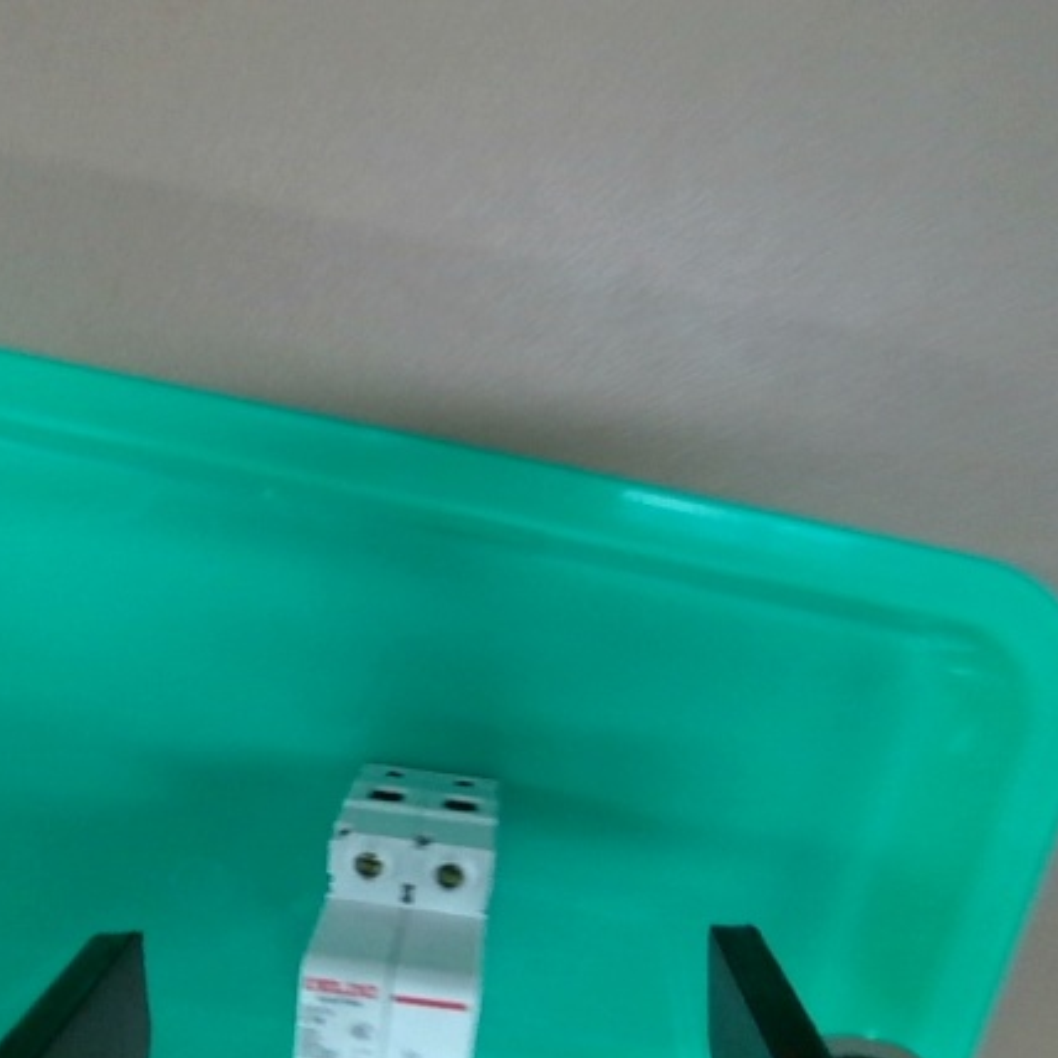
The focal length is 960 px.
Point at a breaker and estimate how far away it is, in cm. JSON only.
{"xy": [399, 992], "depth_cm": 18.6}
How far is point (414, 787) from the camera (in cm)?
23.2
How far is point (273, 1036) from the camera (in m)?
0.268
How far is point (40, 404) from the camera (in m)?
0.201
